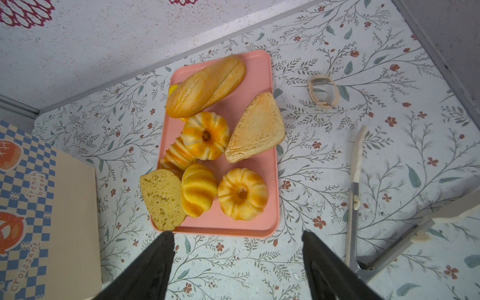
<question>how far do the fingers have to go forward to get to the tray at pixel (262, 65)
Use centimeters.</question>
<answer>approx. 37.0cm</answer>
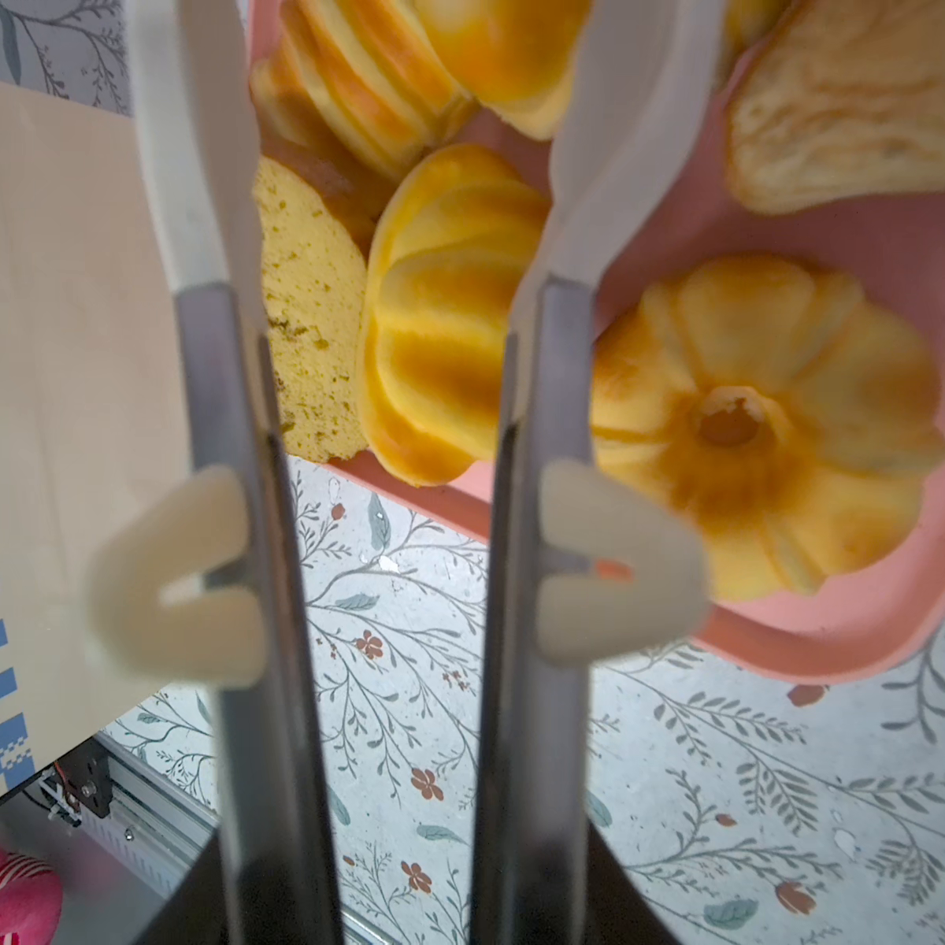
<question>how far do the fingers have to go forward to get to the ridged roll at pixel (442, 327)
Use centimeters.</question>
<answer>approx. 7.1cm</answer>
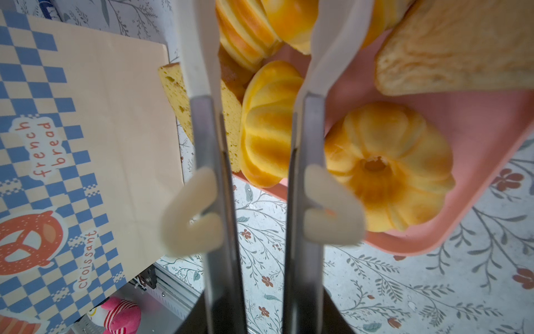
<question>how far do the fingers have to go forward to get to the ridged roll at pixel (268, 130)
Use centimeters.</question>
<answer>approx. 5.8cm</answer>
